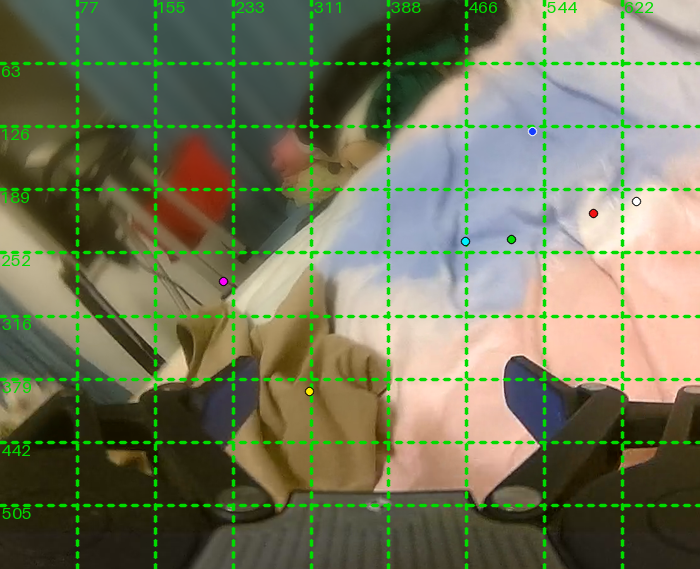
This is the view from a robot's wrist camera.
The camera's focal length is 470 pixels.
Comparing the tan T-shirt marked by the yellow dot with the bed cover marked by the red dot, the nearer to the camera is the bed cover.
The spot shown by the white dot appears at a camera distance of 19.6 centimeters.
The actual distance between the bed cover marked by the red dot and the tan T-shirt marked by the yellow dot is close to 17.6 centimeters.
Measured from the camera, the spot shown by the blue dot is 30.0 centimeters away.
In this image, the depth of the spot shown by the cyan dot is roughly 28.4 centimeters.
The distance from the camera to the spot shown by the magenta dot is 108.3 centimeters.
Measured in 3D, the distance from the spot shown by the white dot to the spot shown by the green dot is 7.7 centimeters.
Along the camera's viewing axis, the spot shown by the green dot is 25.4 centimeters out.
